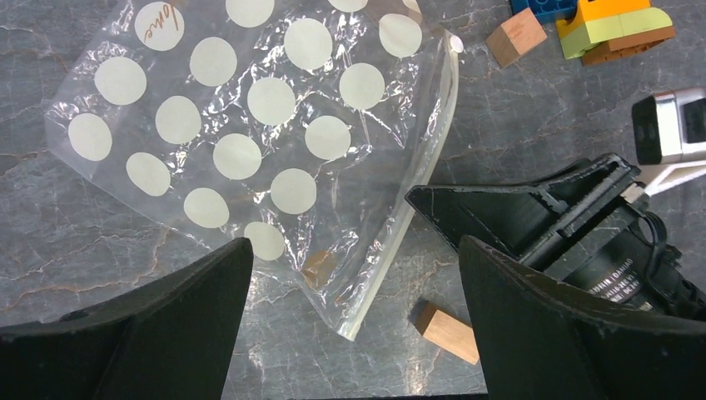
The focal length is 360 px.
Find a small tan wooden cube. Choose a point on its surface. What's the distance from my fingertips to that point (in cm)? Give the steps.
Where the fingertips would meet: pixel (353, 246), depth: about 14.9 cm
Small tan wooden cube: pixel (515, 37), depth: about 28.7 cm
Forward = object depth - fingertip depth = 28.7 - 14.9 = 13.8 cm
Right of the fingertips: about 12.9 cm
Down from the fingertips: about -15.0 cm
Distance = sqrt(forward^2 + right^2 + down^2) = sqrt(13.8^2 + 12.9^2 + (-15.0)^2) = 24.1 cm
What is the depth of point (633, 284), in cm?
19.0
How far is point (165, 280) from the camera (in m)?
0.099
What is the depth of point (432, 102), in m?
0.286
